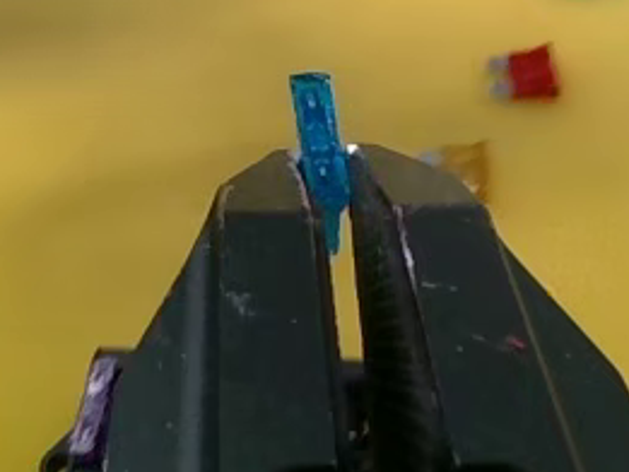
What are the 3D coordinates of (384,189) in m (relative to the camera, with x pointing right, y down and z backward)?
(0.006, -0.004, -0.082)

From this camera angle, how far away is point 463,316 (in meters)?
0.070

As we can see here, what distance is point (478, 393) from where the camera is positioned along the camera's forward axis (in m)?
0.066

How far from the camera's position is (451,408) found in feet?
0.212

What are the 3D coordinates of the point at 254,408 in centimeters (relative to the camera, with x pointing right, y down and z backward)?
(-0.4, 1.1, -6.3)

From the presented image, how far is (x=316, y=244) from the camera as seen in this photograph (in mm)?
75

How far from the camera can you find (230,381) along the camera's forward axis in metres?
0.064

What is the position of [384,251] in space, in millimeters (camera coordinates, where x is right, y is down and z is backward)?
(5, 1, -77)

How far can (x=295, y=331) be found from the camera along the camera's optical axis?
0.067 metres

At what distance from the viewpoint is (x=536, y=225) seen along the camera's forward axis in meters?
0.229

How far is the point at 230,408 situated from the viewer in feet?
0.206

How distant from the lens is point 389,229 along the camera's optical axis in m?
0.077
